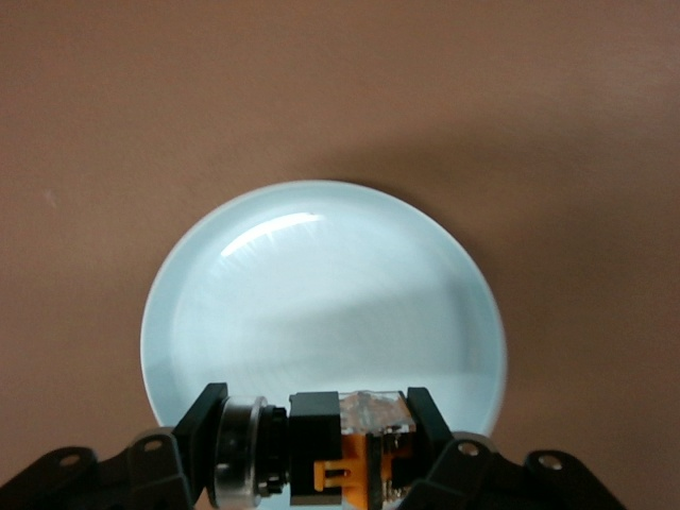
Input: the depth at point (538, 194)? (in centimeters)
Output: approximately 20.7 centimeters
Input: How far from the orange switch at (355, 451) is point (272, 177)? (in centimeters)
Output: approximately 14.0 centimeters
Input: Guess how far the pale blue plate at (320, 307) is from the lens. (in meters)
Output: approximately 0.217 meters
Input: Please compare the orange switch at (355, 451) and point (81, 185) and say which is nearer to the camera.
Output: the orange switch at (355, 451)
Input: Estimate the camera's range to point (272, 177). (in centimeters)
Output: approximately 21.3 centimeters
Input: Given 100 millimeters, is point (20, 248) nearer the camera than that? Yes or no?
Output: no
